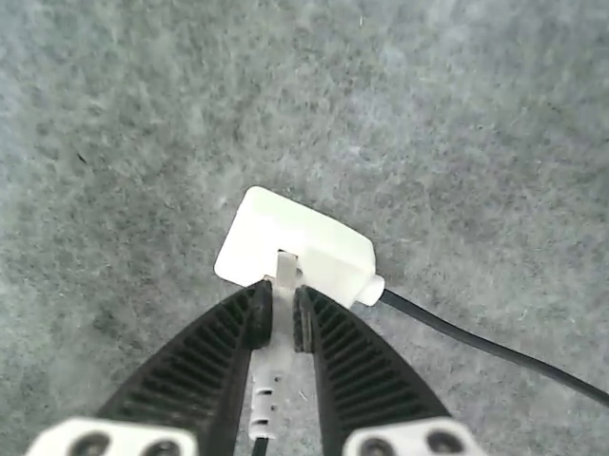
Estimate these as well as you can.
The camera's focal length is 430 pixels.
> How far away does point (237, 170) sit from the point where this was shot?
~14.5 cm
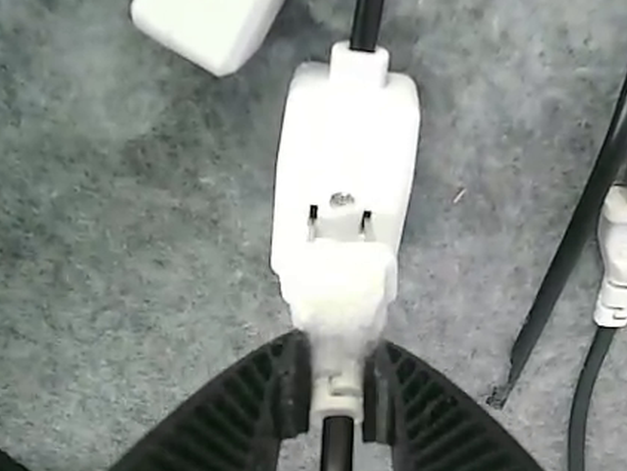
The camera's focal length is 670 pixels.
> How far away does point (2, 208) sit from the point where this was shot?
~18.5 cm
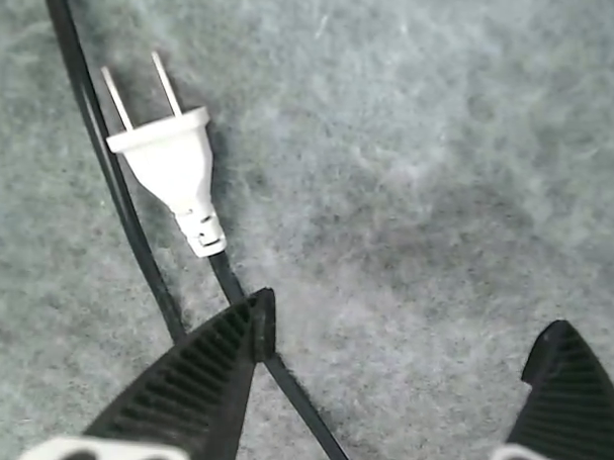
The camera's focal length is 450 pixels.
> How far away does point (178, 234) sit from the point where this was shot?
~13.2 cm
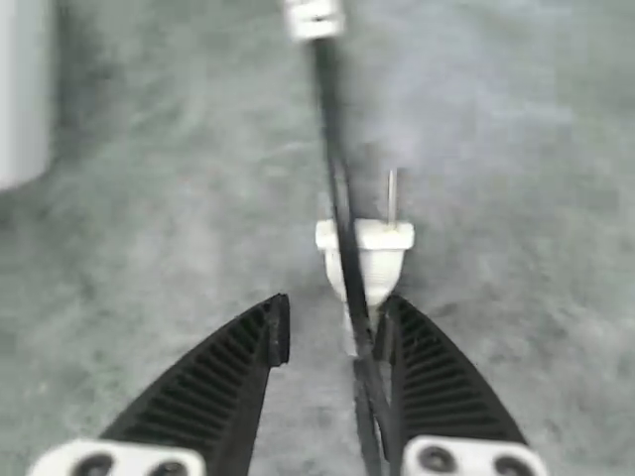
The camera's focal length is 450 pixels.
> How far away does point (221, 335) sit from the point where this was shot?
~10.5 cm
